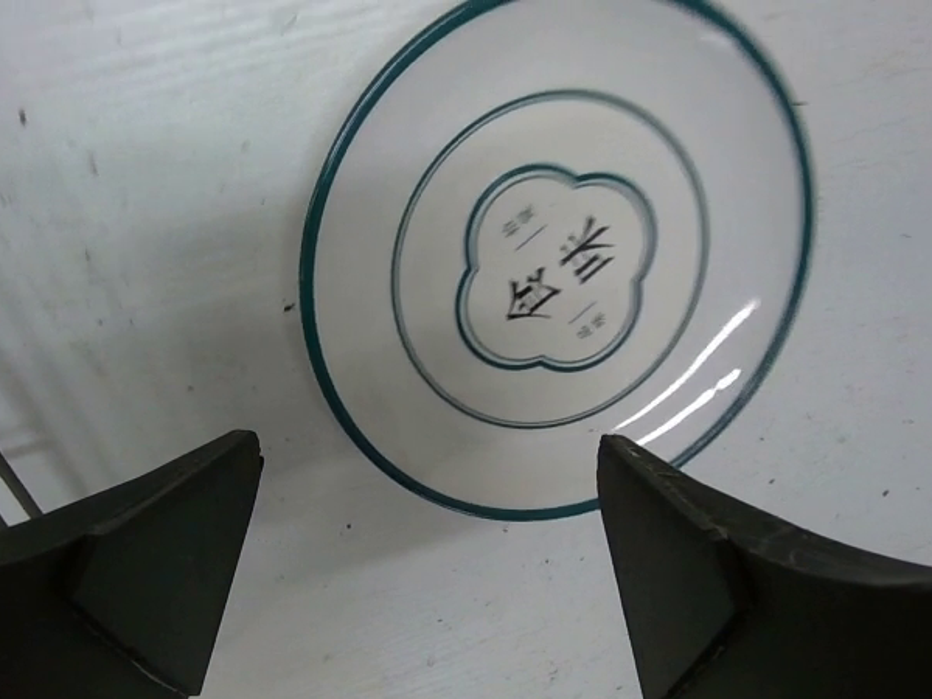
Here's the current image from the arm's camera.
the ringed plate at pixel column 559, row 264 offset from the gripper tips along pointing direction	9.1 centimetres.
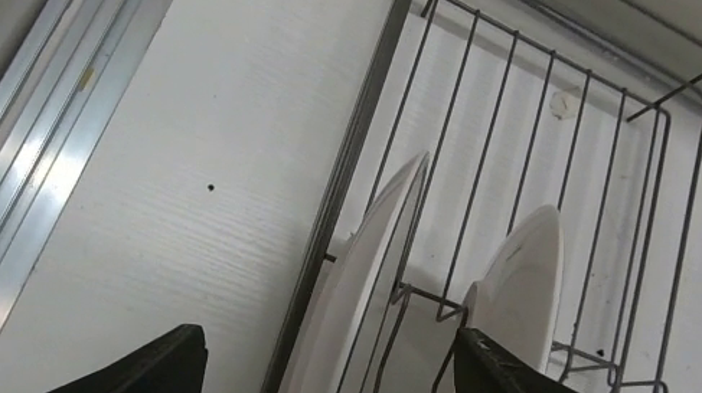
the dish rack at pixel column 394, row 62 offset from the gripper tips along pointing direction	26.2 centimetres.
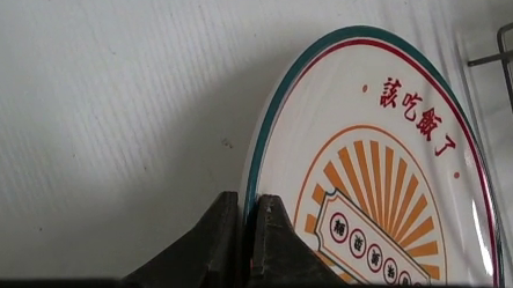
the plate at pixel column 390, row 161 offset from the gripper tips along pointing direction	5.0 centimetres.
